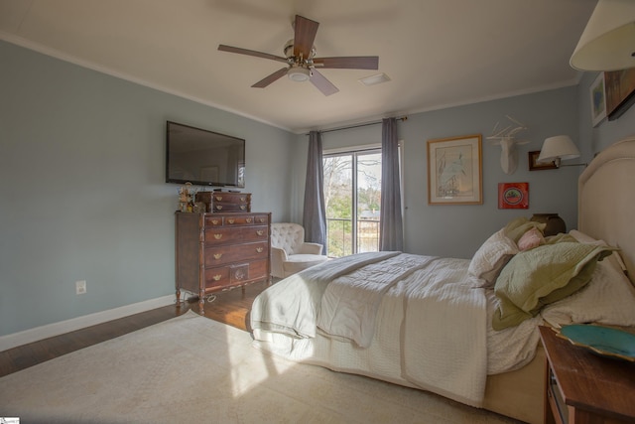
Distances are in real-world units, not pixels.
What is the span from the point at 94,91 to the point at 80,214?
1231 millimetres

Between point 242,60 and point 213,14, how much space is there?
1.98 ft

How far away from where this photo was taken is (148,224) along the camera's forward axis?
125 inches

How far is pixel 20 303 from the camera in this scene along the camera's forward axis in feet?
7.73

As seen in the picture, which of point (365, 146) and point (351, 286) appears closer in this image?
point (351, 286)

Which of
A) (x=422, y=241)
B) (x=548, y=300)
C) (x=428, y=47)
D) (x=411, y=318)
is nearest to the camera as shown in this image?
(x=548, y=300)

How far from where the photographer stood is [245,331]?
8.47 feet

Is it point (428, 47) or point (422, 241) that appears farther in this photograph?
point (422, 241)

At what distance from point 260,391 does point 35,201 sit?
254 centimetres

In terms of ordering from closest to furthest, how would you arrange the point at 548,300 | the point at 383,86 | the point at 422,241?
1. the point at 548,300
2. the point at 383,86
3. the point at 422,241

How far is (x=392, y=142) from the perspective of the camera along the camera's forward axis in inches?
159

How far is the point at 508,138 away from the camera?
10.6 ft

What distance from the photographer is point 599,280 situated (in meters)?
1.31

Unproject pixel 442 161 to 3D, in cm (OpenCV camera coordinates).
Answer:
(170, -69, 379)

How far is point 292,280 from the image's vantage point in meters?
2.13

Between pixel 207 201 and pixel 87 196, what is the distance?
110 cm

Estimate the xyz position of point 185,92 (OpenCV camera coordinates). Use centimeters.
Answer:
(-164, -148, 344)

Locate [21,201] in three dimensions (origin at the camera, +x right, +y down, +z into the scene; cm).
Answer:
(-252, -9, 236)

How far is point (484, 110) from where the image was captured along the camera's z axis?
3.53 m

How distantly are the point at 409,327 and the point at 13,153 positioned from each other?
11.1 ft

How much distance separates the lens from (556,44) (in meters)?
2.36

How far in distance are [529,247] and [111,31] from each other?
3.49m

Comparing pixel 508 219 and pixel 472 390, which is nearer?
pixel 472 390
